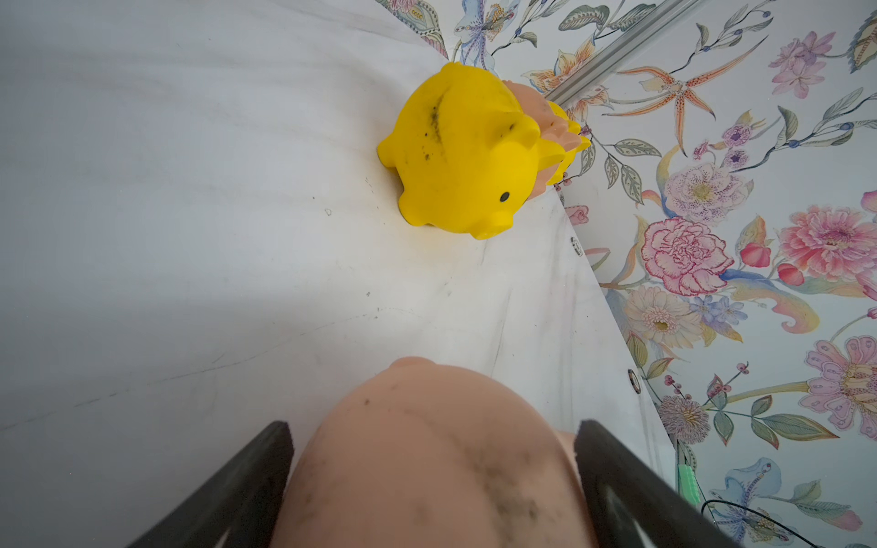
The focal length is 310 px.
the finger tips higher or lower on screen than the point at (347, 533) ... higher
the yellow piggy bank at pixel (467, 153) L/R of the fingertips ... right
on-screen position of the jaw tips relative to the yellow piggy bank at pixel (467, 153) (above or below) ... below
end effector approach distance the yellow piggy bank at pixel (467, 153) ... 5 inches
